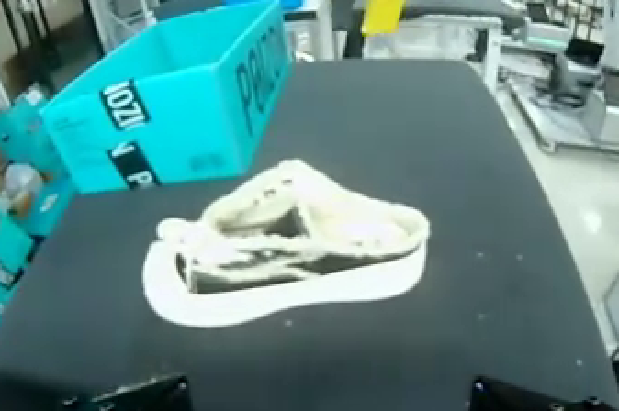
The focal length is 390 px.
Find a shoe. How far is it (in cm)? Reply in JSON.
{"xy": [291, 239], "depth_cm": 27.6}
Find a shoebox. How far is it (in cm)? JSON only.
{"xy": [177, 105], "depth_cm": 40.9}
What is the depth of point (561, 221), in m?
1.37
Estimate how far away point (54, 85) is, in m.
2.32
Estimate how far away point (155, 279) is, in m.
0.32
